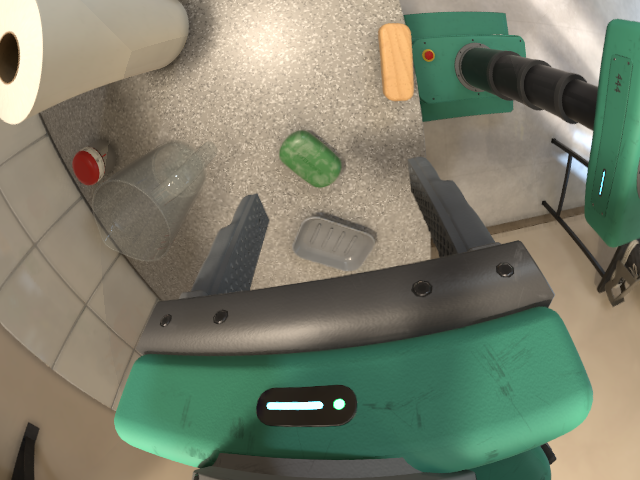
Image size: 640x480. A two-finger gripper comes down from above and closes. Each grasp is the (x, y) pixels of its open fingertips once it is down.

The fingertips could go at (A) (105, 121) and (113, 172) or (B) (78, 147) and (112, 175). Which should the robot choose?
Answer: B

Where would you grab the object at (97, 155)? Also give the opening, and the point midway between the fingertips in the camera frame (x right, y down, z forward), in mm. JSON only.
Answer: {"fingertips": [[83, 141], [106, 182]], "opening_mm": 83, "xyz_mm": [-368, -127, 339]}

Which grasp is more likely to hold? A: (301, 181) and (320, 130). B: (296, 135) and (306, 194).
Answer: A

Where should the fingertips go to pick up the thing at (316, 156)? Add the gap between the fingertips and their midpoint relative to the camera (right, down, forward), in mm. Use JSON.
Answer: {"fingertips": [[293, 174], [330, 137]], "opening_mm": 76, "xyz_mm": [-12, -114, 367]}

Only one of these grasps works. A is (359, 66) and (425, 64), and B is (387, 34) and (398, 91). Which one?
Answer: A

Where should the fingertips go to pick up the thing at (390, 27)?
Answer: [[369, 62], [416, 61]]

